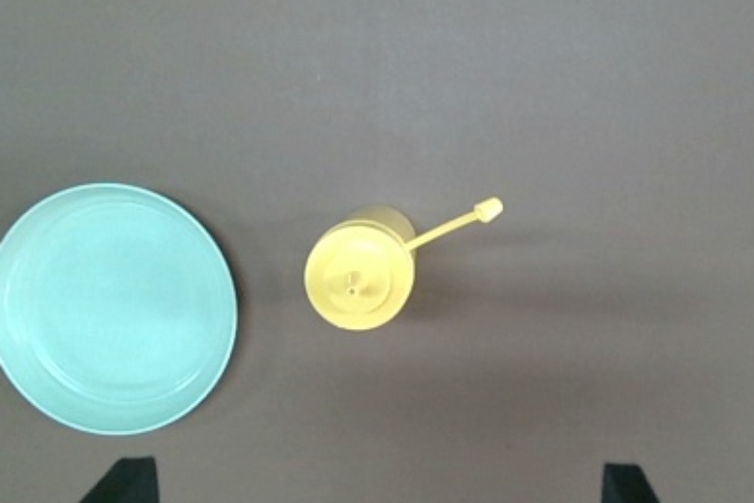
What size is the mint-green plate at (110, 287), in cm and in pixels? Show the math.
Actual span ≈ 19.8 cm
Edges: (20, 218), (201, 399)
Apparent span = √((201 - 20)² + (399 - 218)²) = 256 px
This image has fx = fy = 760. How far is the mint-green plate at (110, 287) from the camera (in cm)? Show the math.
Distance from the camera = focal length · actual span / apparent span = 760 · 19.8 / 256 = 58.8 cm
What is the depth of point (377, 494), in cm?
61.5
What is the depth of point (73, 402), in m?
0.599
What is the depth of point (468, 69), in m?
0.586
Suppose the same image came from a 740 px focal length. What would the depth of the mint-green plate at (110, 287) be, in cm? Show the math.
Distance from the camera = focal length · actual span / apparent span = 740 · 19.8 / 256 = 57.2 cm
